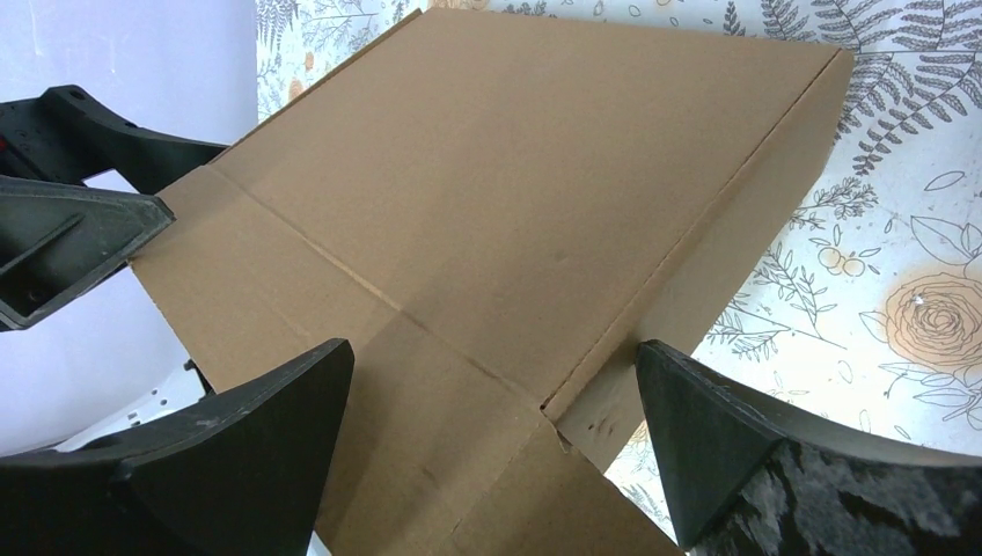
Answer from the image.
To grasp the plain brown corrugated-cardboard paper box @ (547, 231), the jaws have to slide right.
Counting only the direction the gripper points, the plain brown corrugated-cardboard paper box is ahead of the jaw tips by 3.8cm.
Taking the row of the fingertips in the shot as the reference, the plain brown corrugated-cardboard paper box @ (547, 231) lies above it.
